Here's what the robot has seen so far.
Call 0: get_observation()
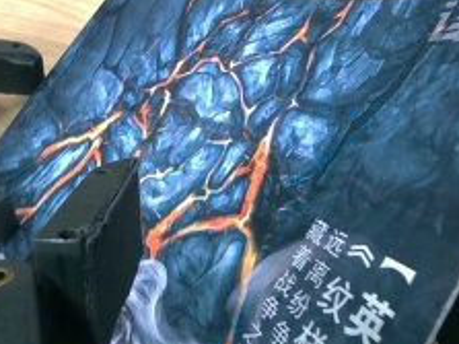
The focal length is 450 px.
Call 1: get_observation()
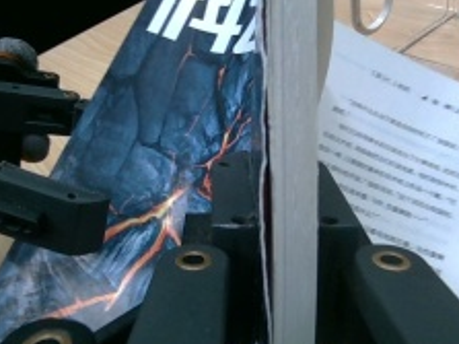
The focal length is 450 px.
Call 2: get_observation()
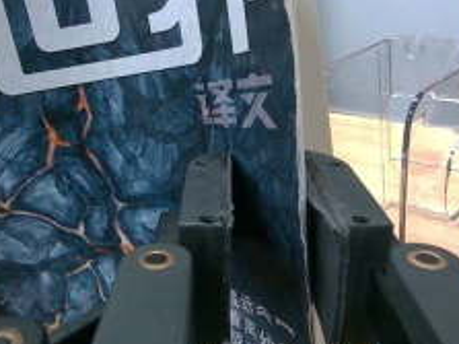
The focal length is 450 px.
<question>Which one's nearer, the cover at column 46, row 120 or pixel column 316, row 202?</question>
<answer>pixel column 316, row 202</answer>
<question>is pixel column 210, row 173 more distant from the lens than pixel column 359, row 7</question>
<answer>no</answer>
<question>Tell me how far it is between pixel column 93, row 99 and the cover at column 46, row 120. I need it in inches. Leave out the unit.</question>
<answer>0.7</answer>
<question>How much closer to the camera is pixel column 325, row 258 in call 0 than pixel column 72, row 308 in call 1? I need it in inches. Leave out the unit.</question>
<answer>1.9</answer>
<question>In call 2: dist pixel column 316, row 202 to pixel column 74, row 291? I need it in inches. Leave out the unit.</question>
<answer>4.5</answer>
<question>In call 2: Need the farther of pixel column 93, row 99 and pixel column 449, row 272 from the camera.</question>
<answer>pixel column 93, row 99</answer>
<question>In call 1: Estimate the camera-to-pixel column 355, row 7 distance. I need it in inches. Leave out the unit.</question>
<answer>11.5</answer>
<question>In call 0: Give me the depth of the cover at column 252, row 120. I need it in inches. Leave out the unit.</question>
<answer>5.0</answer>
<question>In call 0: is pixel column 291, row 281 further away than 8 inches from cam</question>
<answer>no</answer>
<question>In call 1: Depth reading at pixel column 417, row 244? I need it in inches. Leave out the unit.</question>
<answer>7.9</answer>
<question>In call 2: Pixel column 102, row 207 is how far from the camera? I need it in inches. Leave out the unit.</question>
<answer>6.4</answer>
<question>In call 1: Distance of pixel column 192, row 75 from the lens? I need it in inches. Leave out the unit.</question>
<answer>7.3</answer>
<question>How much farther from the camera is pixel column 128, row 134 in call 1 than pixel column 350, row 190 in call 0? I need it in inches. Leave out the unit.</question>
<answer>3.0</answer>
